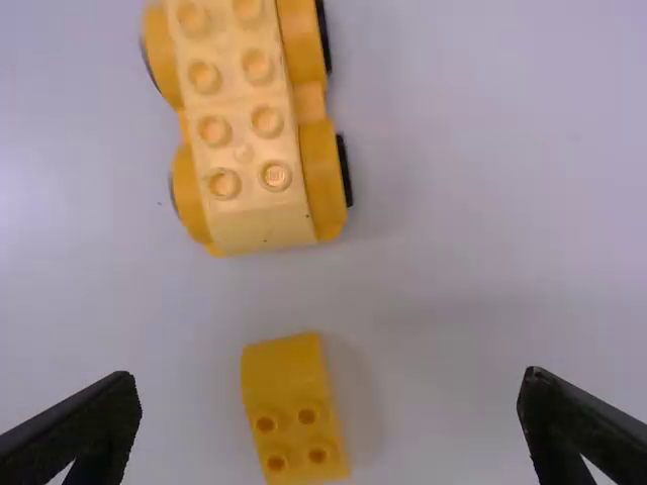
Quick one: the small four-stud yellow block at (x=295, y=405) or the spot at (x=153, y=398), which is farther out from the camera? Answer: The spot at (x=153, y=398) is the more distant one.
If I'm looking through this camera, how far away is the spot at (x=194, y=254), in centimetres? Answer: Estimated at 16.9cm.
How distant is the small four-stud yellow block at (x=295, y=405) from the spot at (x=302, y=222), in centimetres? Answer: The distance is about 7.0cm.
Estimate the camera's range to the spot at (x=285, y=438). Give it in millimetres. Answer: Roughly 150mm from the viewpoint.
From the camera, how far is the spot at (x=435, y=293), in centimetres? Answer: Around 16.6cm.
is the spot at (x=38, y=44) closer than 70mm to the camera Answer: no
